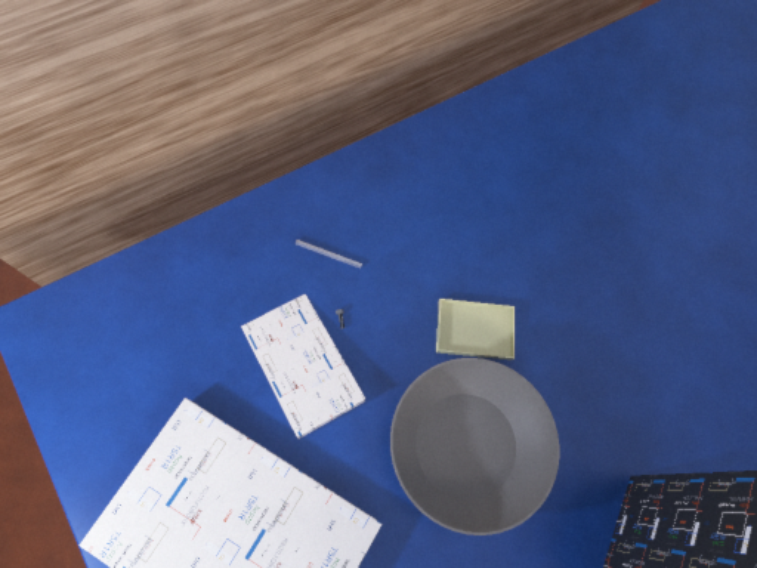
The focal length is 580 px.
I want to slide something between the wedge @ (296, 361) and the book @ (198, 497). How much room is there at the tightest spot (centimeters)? 2.5
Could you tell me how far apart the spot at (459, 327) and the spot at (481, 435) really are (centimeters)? 11.8
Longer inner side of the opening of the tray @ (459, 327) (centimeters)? 8.1
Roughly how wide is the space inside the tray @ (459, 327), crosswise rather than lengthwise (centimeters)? 5.6
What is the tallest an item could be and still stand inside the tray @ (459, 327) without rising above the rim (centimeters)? 0.8
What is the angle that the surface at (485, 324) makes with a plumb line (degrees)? 90
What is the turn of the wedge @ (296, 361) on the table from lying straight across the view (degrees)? 60
